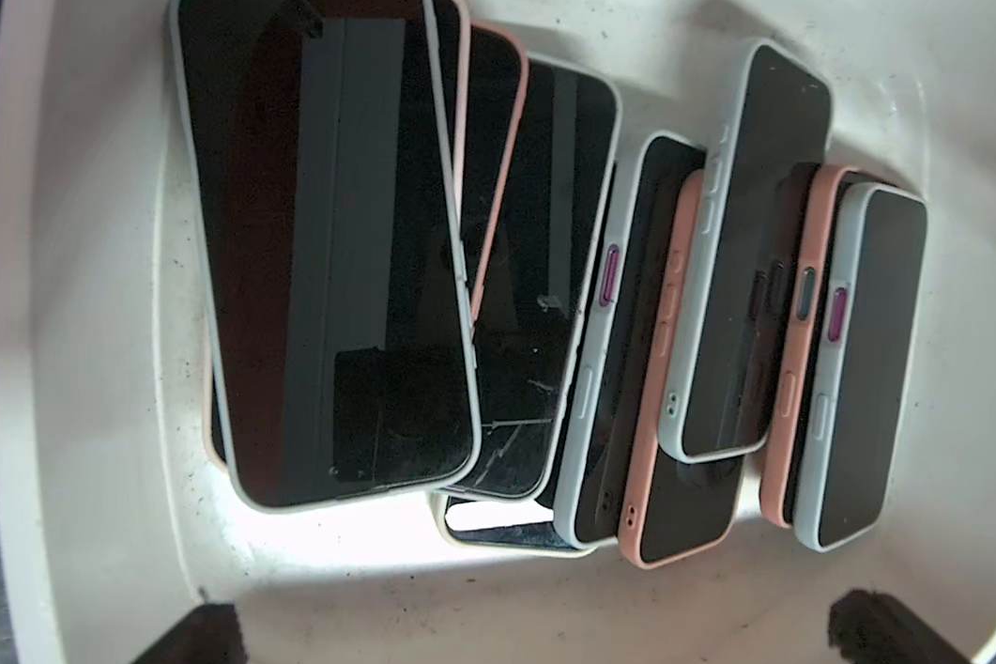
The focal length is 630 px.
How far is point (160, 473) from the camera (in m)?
0.20
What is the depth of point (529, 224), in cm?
22.4
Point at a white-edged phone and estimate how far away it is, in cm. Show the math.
Position in the image: (303, 43)
Edges: (196, 244), (454, 210)
Apparent size = sqrt((454 - 196)^2 + (244 - 210)^2) = 260 px
Actual size ≈ 7.6 cm
Distance from the camera = focal length * actual size / apparent size = 630 * 7.6 / 260 = 18.4 cm
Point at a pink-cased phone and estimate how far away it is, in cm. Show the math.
Position in the image: (829, 179)
Edges: (768, 519), (829, 165)
Apparent size = sqrt((829 - 768)^2 + (519 - 165)^2) = 359 px
Actual size ≈ 14.4 cm
Distance from the camera = focal length * actual size / apparent size = 630 * 14.4 / 359 = 25.3 cm
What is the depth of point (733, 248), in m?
0.24
